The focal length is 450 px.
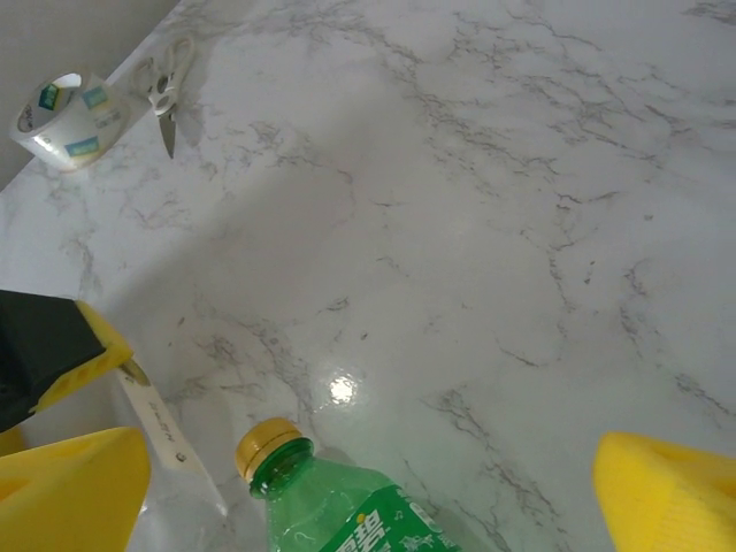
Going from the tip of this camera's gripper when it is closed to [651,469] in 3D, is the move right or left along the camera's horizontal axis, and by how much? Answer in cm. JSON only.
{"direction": "right", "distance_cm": 4.8}

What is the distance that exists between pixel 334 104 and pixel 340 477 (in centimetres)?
27.7

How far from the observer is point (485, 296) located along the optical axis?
23.1 centimetres

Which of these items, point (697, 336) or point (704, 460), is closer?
point (704, 460)

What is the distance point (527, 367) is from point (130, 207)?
0.346 meters

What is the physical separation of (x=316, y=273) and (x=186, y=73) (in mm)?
320

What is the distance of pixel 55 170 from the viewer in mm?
472

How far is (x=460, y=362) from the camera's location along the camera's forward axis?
221 millimetres

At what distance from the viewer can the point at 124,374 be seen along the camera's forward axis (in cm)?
27.9

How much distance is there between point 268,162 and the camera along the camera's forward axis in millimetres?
346

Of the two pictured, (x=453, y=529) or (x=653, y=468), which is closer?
(x=653, y=468)

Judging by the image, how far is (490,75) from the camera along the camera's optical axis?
0.993 feet

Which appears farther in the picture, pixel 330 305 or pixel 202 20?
pixel 202 20

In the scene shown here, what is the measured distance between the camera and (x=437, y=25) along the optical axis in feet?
1.140

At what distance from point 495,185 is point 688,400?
0.142 meters

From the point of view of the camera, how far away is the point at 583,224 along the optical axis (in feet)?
0.753

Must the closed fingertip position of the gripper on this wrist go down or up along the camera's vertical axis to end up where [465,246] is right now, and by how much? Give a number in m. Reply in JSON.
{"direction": "up", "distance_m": 0.054}

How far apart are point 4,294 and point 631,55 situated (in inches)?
14.24

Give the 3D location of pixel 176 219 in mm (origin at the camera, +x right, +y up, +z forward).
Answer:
(-151, 48, 356)

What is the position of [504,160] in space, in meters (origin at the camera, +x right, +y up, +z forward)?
(0.081, 0.070, 0.266)

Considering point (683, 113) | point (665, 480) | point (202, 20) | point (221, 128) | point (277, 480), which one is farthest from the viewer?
point (202, 20)

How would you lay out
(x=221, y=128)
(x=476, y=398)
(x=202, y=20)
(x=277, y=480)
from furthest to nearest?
(x=202, y=20) > (x=221, y=128) > (x=476, y=398) > (x=277, y=480)

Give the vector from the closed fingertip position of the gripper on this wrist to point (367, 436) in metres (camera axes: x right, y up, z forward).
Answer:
(-0.001, -0.040, 0.127)

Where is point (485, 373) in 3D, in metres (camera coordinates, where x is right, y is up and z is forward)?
(0.056, -0.044, 0.214)

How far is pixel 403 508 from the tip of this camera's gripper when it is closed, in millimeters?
77

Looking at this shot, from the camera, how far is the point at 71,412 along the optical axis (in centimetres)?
30.1

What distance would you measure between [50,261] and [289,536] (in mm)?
360
